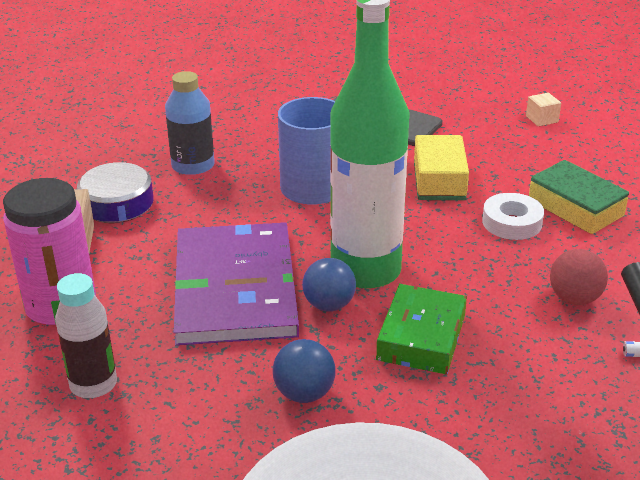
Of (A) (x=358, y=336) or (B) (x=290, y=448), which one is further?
(A) (x=358, y=336)

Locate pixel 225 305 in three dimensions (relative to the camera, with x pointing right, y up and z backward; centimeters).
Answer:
(-9.4, -6.5, -98.3)

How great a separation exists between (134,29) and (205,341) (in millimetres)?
774

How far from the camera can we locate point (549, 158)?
4.079 ft

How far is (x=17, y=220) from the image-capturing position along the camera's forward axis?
2.992 feet

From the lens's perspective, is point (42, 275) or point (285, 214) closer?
point (42, 275)

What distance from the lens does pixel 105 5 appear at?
65.27 inches

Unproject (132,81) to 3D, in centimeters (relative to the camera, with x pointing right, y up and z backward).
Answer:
(-27.1, 22.9, -142.6)

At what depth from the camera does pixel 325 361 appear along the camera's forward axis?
87.0 cm

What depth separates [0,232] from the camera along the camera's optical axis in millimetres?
1117

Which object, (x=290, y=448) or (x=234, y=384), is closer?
(x=290, y=448)

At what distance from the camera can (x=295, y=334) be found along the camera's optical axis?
96.8 centimetres

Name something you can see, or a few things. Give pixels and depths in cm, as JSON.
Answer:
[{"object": "jar", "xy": [45, 242], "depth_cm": 92.1}, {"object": "ball", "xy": [329, 284], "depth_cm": 96.6}]

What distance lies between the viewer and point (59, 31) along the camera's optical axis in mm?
1572

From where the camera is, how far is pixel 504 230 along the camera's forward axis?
3.599 ft

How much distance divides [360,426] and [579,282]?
0.28 m

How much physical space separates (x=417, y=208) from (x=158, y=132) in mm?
375

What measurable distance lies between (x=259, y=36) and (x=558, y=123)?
0.50 m
